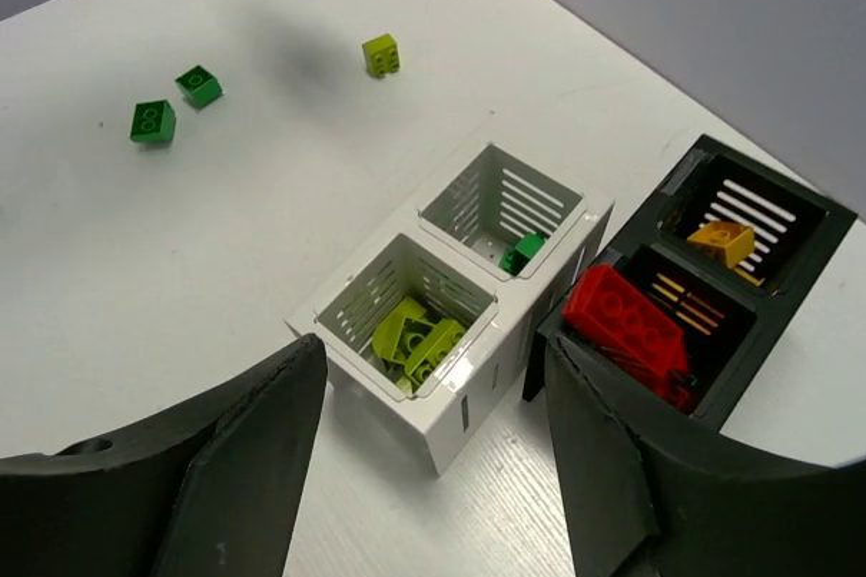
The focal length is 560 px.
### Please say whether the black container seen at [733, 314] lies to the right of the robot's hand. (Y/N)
Y

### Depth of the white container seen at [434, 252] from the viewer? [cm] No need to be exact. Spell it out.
thirty-four centimetres

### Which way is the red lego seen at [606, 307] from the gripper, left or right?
right

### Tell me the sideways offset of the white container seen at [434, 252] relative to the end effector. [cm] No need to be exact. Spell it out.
one centimetre left

